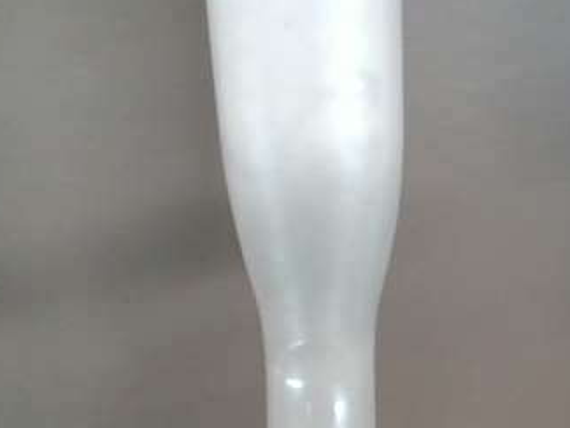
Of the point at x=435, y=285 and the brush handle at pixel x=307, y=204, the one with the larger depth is the point at x=435, y=285.
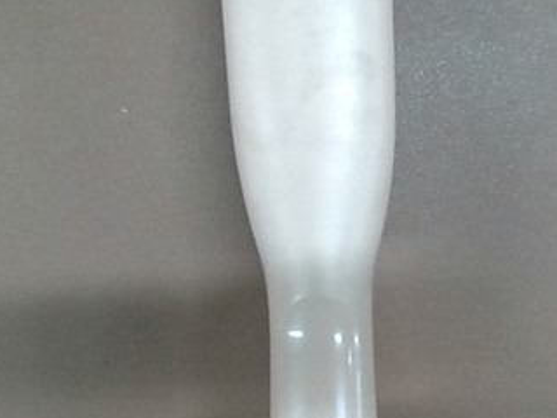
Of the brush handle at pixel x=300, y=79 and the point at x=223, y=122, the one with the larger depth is the point at x=223, y=122.
